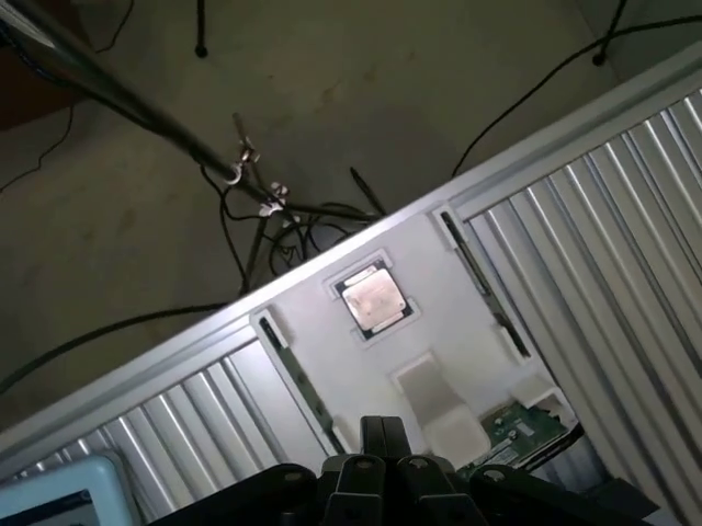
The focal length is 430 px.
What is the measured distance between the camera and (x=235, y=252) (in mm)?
1210

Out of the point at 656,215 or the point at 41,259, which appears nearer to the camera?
the point at 656,215

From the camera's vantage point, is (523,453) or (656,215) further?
(656,215)

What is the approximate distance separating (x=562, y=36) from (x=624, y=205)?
1122 mm

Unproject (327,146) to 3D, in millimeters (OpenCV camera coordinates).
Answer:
(-65, -346, 1224)

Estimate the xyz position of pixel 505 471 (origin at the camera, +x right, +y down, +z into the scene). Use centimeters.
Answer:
(3.7, 4.9, 10.3)

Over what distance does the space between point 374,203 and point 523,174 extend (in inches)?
32.81

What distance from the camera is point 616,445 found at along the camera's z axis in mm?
377

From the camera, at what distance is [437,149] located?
1220 mm

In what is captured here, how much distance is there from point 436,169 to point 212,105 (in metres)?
0.67

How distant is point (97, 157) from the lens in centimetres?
122.8

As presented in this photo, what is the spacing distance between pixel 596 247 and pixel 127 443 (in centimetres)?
44.3

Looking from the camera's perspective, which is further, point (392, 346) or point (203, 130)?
point (203, 130)

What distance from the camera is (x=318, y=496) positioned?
0.10 m

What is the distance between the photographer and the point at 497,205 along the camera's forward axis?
37.5cm

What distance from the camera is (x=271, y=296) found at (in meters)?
0.37

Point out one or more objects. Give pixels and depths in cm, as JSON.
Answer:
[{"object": "processor chip", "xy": [374, 299], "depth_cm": 35.1}, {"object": "small green board", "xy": [514, 421], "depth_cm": 33.2}, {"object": "ram", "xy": [479, 279], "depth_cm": 34.8}, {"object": "white holder tray", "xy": [329, 329], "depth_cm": 36.4}]

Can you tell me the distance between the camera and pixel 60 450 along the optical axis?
36.9 centimetres
